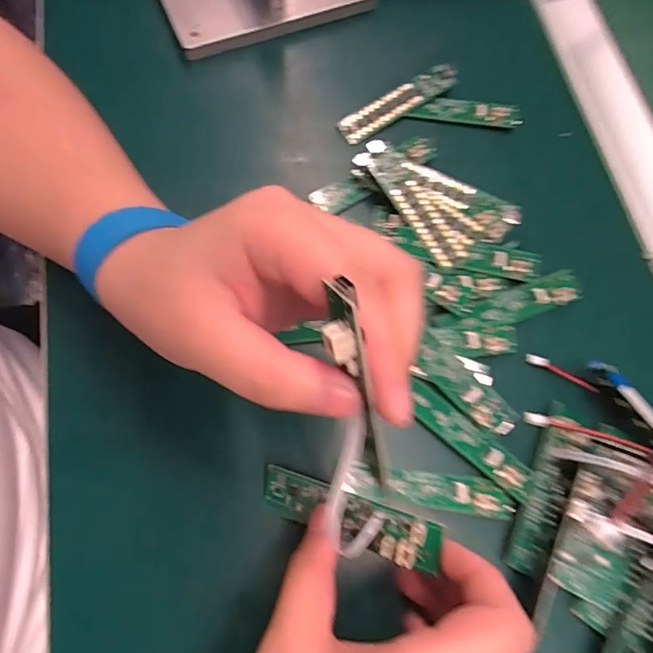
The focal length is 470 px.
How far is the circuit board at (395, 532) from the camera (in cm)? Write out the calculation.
Opposite edges: (264, 487), (440, 552)
Real span ≈ 8.2 cm
Span in the image = √((440 − 264)² + (552 − 487)²) = 188 px
Depth = focal length × real span ÷ span in the image = 470 × 8.2 ÷ 188 = 20.5 cm
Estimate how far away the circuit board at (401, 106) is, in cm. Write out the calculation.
Opposite edges: (342, 135), (455, 69)
Real span ≈ 8.3 cm
Span in the image = √((455 − 342)² + (135 − 69)²) = 131 px
Depth = focal length × real span ÷ span in the image = 470 × 8.3 ÷ 131 = 29.8 cm
